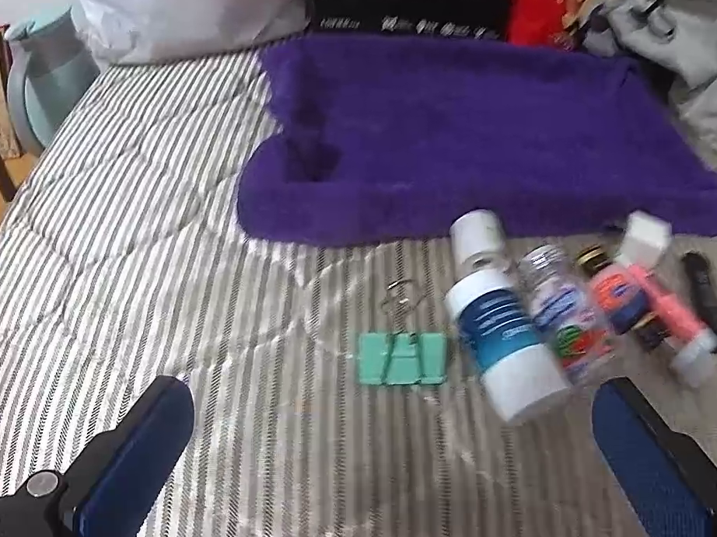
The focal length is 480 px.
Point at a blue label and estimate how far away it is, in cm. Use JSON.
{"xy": [494, 323], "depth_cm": 22.2}
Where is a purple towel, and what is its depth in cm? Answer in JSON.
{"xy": [399, 134], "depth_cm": 35.8}
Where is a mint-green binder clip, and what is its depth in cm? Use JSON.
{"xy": [403, 355], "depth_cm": 23.1}
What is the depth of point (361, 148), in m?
0.344
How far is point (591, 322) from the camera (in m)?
0.223
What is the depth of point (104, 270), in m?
0.260
